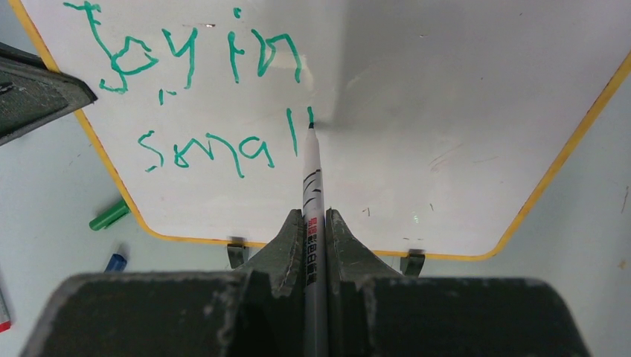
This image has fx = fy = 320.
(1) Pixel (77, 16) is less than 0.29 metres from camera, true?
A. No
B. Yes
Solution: B
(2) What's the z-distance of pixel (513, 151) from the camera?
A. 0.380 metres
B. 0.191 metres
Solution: B
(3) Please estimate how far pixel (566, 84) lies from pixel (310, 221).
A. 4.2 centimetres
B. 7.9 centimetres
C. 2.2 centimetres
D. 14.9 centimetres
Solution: D
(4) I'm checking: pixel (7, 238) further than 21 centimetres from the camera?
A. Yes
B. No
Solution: A
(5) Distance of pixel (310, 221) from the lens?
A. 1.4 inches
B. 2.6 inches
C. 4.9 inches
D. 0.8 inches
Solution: C
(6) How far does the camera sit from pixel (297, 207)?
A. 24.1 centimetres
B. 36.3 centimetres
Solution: A
